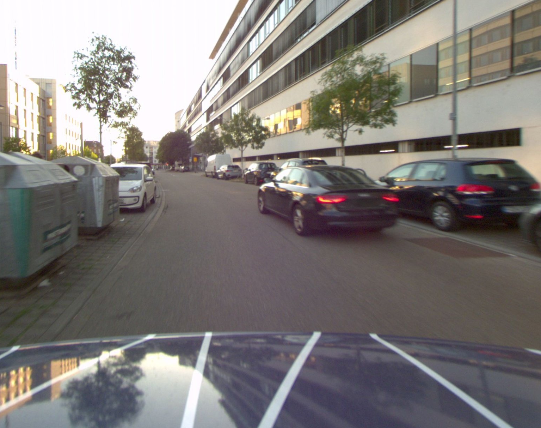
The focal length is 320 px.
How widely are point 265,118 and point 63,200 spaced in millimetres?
32139

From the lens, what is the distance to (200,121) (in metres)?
74.0

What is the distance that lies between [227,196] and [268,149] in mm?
18623

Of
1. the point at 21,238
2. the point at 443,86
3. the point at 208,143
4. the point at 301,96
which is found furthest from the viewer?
the point at 208,143

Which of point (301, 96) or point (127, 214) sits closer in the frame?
point (127, 214)

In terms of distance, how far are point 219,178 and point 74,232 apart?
26964 millimetres

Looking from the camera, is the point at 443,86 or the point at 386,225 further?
the point at 443,86

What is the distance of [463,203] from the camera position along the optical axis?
22.5ft

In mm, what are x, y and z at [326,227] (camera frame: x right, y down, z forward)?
(845, 191, 5585)

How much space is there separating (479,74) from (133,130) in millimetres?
21813

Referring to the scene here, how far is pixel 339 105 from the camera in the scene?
13689 millimetres

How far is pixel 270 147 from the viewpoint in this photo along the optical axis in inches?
1281

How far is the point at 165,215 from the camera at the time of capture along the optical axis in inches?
380

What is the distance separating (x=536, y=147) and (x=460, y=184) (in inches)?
259

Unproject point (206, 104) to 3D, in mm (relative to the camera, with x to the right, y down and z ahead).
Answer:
(-14338, -23993, 67429)

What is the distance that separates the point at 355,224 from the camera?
546 centimetres

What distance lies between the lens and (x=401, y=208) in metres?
5.57

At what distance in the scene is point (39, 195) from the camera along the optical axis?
3.35 metres

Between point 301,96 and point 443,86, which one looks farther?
point 301,96

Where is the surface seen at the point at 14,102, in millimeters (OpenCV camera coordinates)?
(-50973, -21689, 53548)

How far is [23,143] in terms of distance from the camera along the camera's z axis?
5245 centimetres

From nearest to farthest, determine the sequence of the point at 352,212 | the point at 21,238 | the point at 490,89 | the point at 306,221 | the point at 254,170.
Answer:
1. the point at 21,238
2. the point at 352,212
3. the point at 306,221
4. the point at 490,89
5. the point at 254,170

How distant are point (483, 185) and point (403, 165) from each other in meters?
10.0
